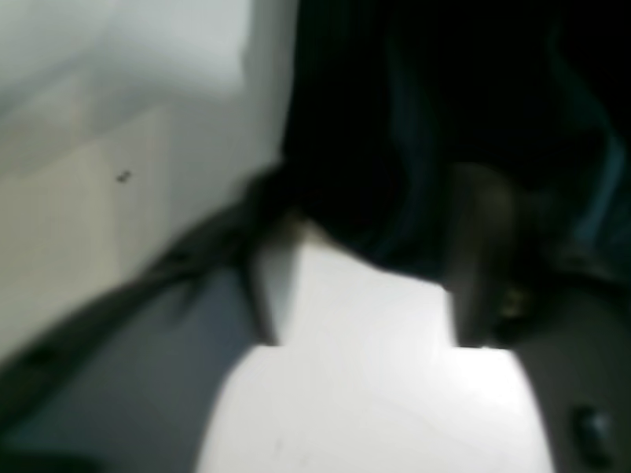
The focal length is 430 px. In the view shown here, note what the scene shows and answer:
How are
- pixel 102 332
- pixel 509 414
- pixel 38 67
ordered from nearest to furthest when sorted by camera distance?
pixel 102 332 < pixel 38 67 < pixel 509 414

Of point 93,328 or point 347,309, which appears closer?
point 93,328

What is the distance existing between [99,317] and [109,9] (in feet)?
0.240

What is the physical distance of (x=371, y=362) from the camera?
125 mm

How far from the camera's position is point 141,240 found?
106 mm

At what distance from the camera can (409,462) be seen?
0.426 ft

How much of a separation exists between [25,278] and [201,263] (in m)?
0.043

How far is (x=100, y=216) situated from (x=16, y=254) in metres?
0.017

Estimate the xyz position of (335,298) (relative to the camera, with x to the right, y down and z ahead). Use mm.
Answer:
(6, 18, 122)

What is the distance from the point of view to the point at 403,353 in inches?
5.07

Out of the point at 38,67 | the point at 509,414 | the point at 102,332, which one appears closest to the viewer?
the point at 102,332

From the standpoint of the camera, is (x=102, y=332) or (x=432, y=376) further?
(x=432, y=376)

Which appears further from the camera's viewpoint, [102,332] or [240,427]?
[240,427]

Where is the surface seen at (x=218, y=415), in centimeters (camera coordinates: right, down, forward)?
(-2.3, 4.4, 11.2)

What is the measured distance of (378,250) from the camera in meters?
0.119

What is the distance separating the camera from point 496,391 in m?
0.140

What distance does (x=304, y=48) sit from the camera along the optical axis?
0.358ft

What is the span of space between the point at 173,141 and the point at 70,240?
1.22 inches

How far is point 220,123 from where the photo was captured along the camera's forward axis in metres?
0.111

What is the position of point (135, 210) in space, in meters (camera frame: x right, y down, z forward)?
(-0.041, -0.006, 0.106)

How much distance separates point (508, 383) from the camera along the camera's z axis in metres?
0.142

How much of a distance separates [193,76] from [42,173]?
1.54 inches

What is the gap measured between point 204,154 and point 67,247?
0.117ft
